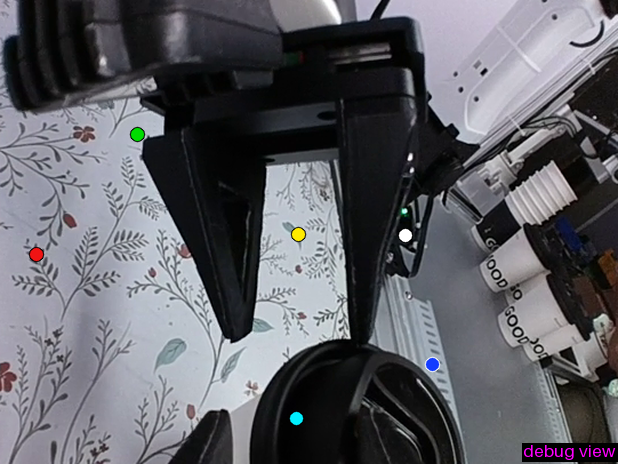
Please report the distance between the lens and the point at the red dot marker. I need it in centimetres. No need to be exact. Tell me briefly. Estimated at 18 centimeters.
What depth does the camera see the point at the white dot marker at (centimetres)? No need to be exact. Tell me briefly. Estimated at 48 centimeters.
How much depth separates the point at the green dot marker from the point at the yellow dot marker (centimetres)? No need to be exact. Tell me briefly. Roughly 6 centimeters.
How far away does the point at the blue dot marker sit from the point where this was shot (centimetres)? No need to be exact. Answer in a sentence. The camera is 37 centimeters from the point at the blue dot marker.
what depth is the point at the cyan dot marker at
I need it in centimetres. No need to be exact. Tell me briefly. About 10 centimeters from the camera.
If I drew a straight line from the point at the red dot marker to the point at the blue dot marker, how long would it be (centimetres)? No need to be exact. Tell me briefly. Roughly 36 centimeters.
